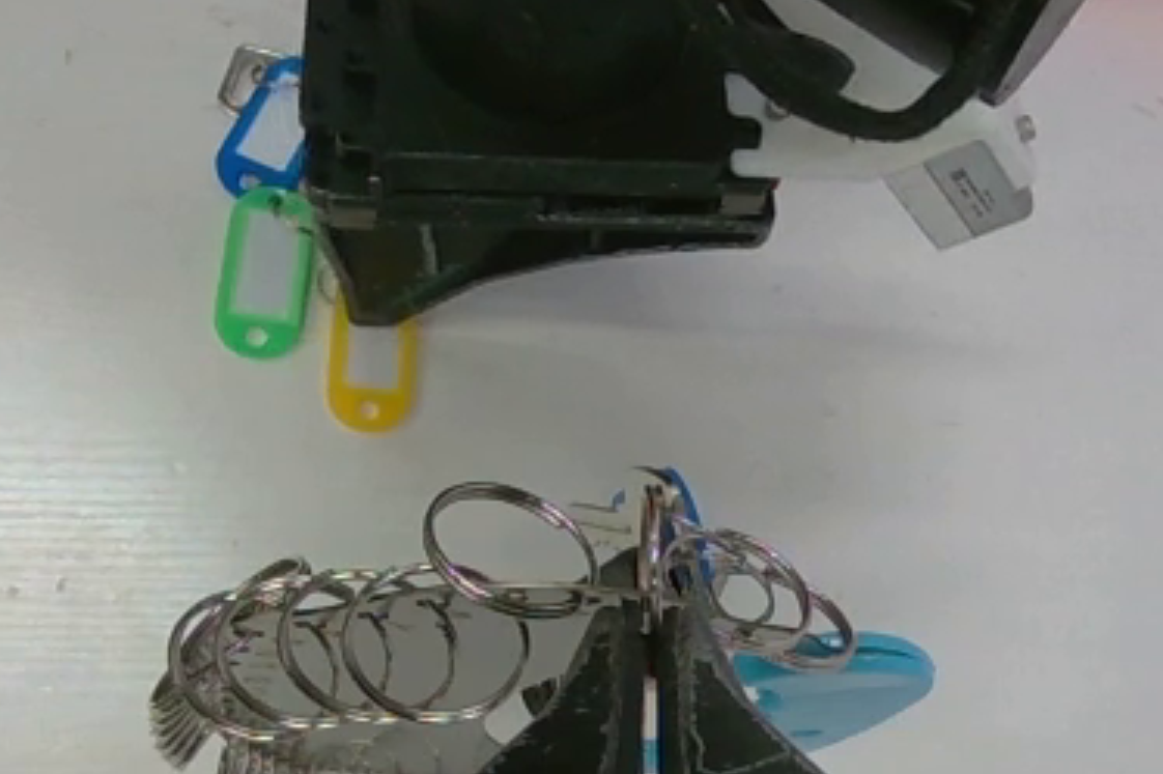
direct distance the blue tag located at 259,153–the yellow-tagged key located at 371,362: 6.6 cm
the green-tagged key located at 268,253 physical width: 2.2 cm
